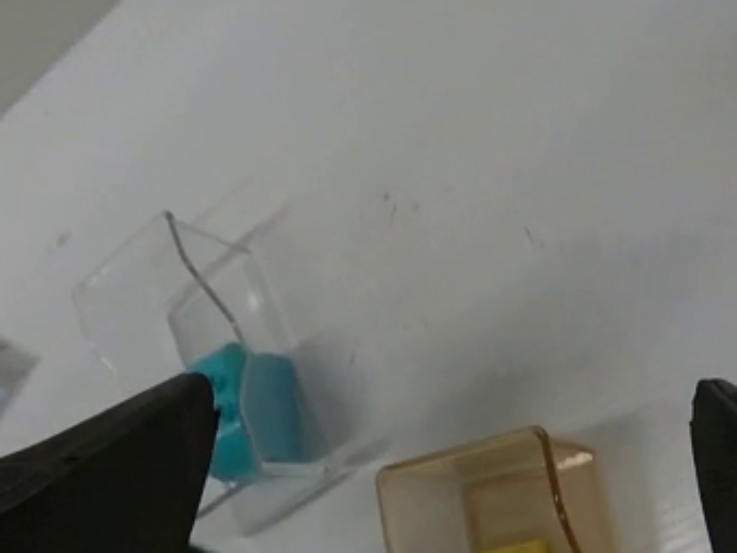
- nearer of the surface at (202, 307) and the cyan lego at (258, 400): the cyan lego at (258, 400)
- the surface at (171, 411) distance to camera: 13.7 centimeters
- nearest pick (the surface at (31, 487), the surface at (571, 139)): the surface at (31, 487)
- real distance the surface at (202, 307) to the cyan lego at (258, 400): 10.2 centimeters
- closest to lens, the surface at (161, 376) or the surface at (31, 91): the surface at (161, 376)
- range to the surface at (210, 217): 54.1 centimeters
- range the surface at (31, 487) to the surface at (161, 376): 44.3 centimeters
